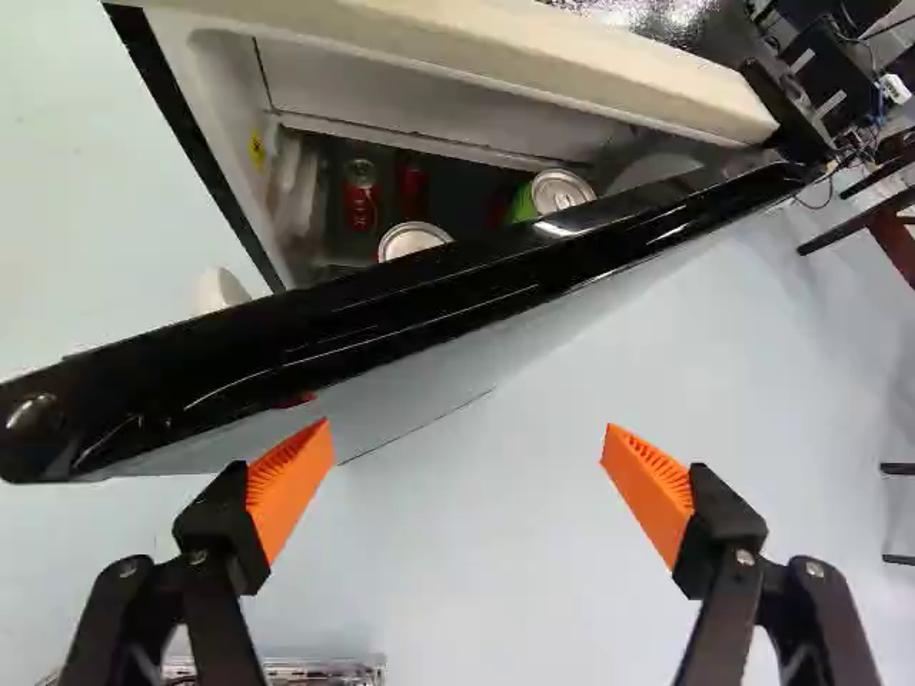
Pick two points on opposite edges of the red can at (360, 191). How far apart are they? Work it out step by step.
Actual size ~ 10.7 cm
Endpoints: (360, 159), (360, 232)
Apparent size = 232 - 159 = 73 px
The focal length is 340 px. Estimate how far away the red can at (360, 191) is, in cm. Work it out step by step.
Depth = focal length * actual size / apparent size = 340 * 10.7 / 73 = 49.8 cm
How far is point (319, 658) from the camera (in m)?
0.686
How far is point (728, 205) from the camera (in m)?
0.244
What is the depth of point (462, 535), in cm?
84.2
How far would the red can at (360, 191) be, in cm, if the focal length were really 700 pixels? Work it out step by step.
Depth = focal length * actual size / apparent size = 700 * 10.7 / 73 = 102.6 cm
